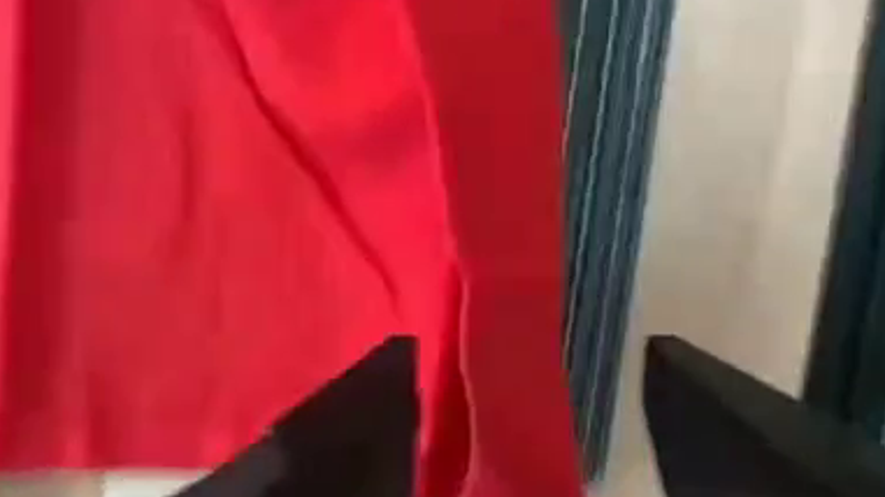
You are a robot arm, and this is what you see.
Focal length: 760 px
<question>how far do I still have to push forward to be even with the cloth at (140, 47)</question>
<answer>Looks like 75 millimetres.</answer>
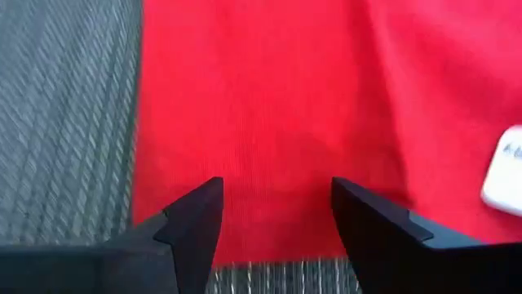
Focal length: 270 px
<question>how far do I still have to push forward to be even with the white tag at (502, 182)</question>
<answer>Looks like 6 millimetres.</answer>
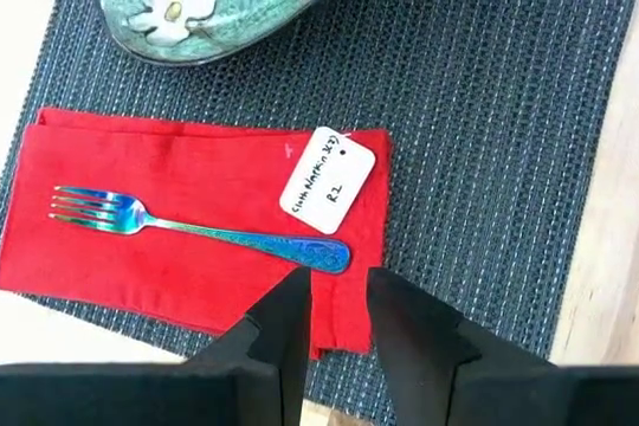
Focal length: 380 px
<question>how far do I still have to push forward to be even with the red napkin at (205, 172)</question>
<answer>Looks like 122 millimetres.</answer>
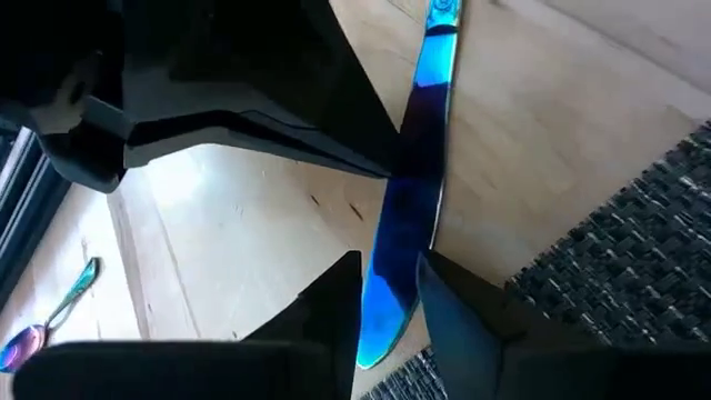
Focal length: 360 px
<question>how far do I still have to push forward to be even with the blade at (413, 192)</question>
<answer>Looks like 11 millimetres.</answer>
